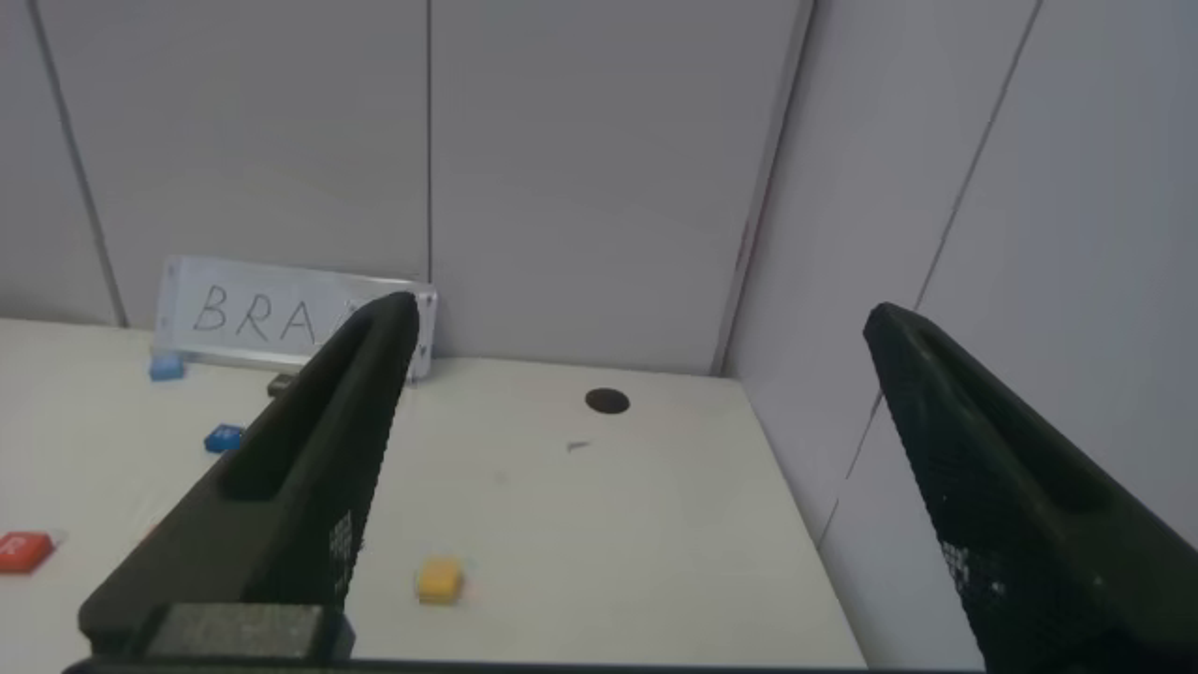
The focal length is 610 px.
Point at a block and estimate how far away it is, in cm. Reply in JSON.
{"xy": [438, 583], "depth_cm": 51.3}
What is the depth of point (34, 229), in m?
0.739
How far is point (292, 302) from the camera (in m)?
0.768
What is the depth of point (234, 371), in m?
0.755
